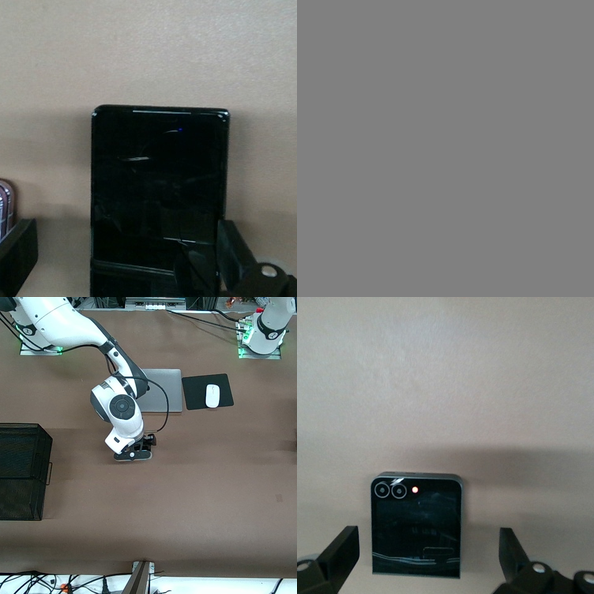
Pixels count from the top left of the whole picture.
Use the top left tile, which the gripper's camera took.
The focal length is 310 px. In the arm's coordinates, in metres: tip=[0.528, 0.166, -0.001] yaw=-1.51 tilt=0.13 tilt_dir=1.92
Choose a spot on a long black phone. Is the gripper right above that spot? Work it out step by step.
Long black phone: at (160, 186)
Spot straight below the gripper: (127, 226)
Gap right in the image ≈ 0.019 m
Gap up in the image ≈ 0.025 m
Image right, in the arm's axes = (cos(yaw), sin(yaw)) = (cos(-1.51), sin(-1.51)) = (0.061, -0.998)
Image up, in the arm's axes = (-sin(yaw), cos(yaw)) = (0.998, 0.061)
Move = gap right × image right + gap up × image up = 0.019 × (0.061, -0.998) + 0.025 × (0.998, 0.061) = (0.026, -0.017) m
New position = tip + move = (0.528, 0.166) + (0.026, -0.017) = (0.554, 0.149) m
Distance to move = √(0.026² + (-0.017)²) = 0.031 m
Lined up (within 0.02 m)? 0.031 ≥ 0.02, so no
